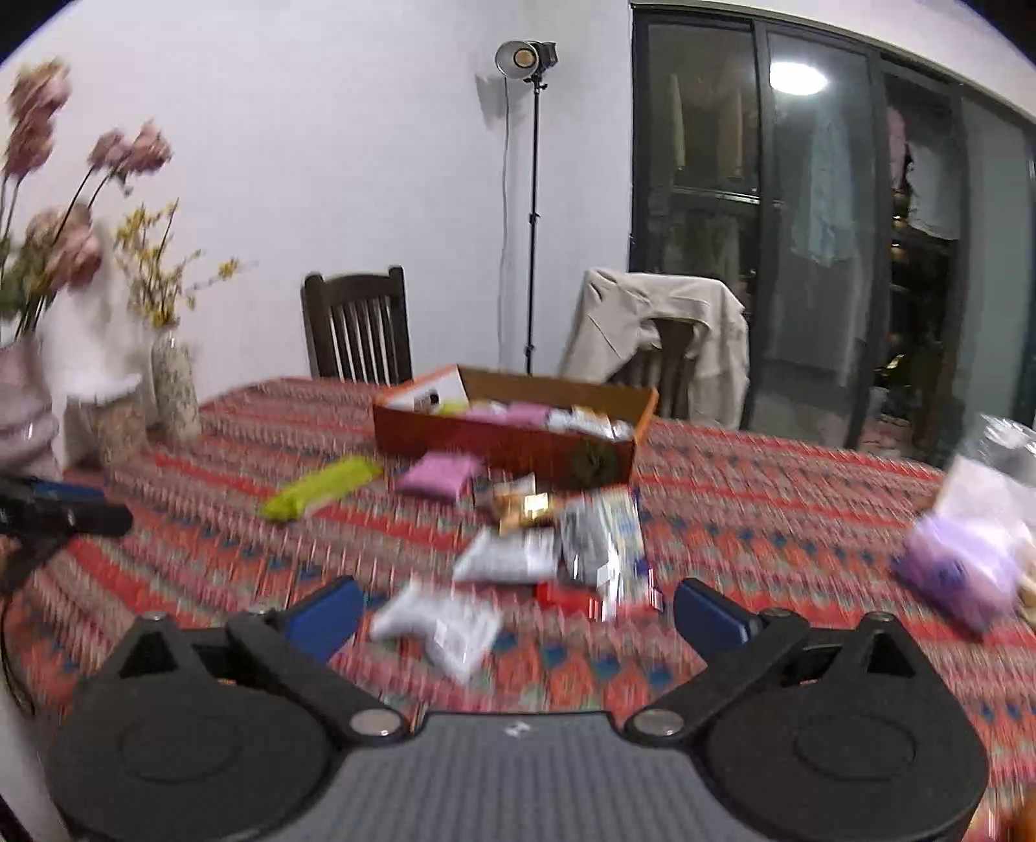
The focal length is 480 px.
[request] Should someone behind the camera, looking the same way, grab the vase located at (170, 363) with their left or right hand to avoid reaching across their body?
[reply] left
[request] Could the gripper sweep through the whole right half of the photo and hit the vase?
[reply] no
